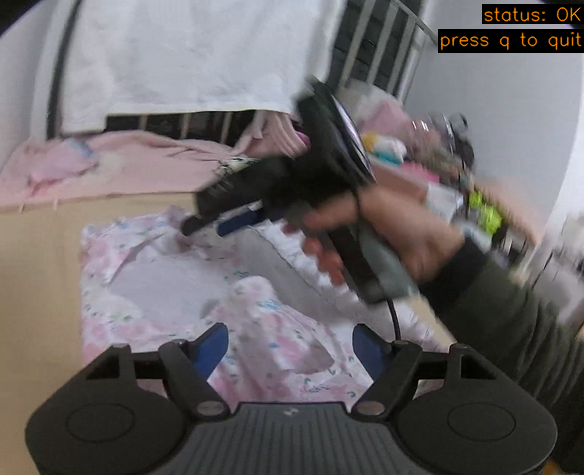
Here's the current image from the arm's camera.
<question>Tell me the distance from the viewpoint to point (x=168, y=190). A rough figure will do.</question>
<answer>47 centimeters</answer>
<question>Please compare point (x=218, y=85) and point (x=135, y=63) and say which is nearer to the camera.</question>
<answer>point (x=135, y=63)</answer>
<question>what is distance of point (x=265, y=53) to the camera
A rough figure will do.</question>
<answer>59 centimeters</answer>
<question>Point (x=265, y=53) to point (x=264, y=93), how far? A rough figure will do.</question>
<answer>13 centimeters</answer>
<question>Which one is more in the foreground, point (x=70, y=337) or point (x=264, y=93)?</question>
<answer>point (x=70, y=337)</answer>
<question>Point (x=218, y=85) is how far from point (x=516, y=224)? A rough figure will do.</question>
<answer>94 centimeters</answer>
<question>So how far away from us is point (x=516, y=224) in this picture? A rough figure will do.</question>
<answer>59 centimeters</answer>
